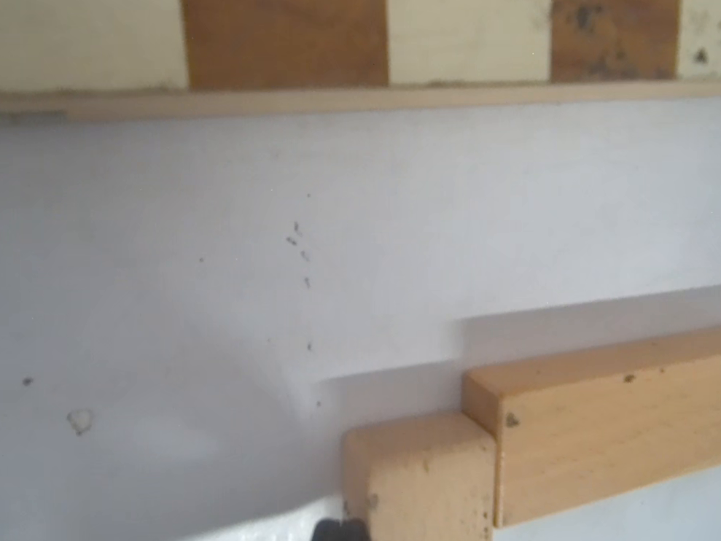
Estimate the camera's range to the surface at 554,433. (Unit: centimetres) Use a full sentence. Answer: Along the camera's viewing axis, the surface at 554,433 is 10.5 cm out.
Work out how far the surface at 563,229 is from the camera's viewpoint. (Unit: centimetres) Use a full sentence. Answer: From where the picture was taken, the surface at 563,229 is about 11.5 cm away.
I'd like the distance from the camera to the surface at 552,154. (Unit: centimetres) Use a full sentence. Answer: From where the picture was taken, the surface at 552,154 is about 11.1 cm away.
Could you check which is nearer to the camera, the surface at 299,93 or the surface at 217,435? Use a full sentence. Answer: Comparing the surface at 299,93 and the surface at 217,435, the smaller distance from the camera belongs to the surface at 299,93.
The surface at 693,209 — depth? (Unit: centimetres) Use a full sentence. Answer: The picture puts the surface at 693,209 at a depth of 12.9 cm.
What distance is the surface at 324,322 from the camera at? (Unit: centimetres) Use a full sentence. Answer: From the lens, the surface at 324,322 is about 9.8 cm away.
